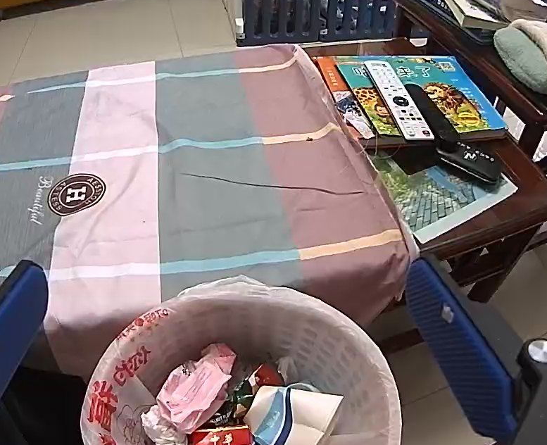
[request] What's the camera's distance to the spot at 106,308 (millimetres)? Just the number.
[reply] 431
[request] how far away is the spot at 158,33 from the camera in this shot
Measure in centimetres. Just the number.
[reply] 189.7
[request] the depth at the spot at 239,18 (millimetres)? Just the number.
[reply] 1724
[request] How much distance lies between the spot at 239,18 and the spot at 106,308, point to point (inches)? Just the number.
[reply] 63.7
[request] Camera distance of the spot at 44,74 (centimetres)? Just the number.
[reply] 165.0
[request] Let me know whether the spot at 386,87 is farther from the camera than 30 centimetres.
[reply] yes
